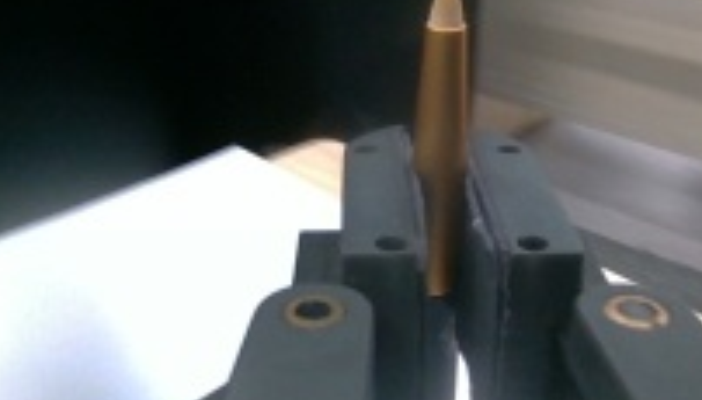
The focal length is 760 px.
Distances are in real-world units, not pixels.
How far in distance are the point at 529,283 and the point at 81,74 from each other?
1285mm

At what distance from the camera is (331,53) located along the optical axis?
159.0 cm

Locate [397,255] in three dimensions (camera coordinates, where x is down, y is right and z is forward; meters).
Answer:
(0.006, 0.005, 0.078)

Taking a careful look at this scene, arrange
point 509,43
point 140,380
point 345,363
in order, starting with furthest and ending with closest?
point 509,43, point 140,380, point 345,363

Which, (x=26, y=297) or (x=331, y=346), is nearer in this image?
(x=331, y=346)

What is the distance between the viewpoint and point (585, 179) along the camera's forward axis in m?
1.98

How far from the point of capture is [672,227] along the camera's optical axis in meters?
1.75

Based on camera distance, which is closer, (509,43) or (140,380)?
(140,380)

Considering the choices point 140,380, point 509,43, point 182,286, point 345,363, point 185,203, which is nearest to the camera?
point 345,363

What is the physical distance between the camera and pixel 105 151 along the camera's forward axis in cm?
132.1

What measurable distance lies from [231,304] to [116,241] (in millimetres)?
128

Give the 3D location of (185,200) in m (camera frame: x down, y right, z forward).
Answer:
(-0.001, -0.135, 0.626)

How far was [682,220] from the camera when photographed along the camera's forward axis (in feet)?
5.79

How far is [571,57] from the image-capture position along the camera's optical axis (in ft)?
5.43

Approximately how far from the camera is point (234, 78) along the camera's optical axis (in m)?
1.49

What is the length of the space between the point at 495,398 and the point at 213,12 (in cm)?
140.6

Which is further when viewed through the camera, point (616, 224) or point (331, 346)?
point (616, 224)

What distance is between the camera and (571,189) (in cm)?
193.8

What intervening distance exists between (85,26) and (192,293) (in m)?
0.87

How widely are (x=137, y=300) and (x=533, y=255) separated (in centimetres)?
46.8

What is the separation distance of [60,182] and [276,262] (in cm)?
86.0

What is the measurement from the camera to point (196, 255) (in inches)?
21.81

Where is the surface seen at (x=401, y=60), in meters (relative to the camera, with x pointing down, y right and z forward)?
(-0.281, 0.102, 1.502)
